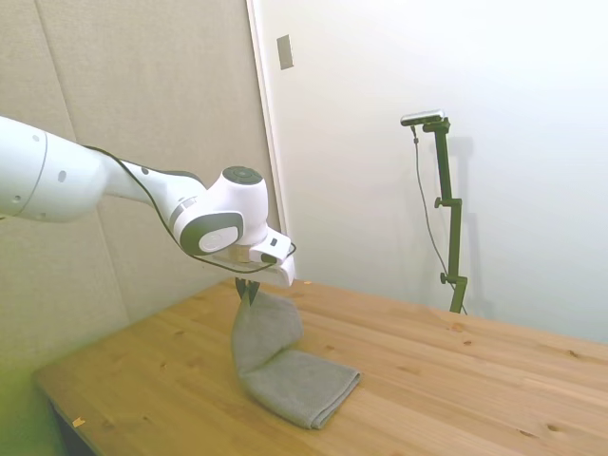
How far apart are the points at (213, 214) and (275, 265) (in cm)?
18.0
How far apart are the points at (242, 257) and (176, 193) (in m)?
0.17
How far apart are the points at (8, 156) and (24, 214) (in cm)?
7.2
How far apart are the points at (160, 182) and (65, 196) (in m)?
0.21
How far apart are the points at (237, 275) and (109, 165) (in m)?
0.35
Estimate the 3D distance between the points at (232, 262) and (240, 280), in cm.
6.0
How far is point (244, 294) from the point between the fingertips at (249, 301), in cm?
3.6
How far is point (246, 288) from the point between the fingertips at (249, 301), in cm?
5.4
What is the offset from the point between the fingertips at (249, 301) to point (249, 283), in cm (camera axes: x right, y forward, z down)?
0.9, -5.8, -5.1
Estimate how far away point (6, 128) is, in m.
0.40
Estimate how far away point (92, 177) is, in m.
0.46
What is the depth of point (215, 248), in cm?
62.9
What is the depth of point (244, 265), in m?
0.76
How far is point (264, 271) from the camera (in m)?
0.76
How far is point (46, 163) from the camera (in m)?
0.42
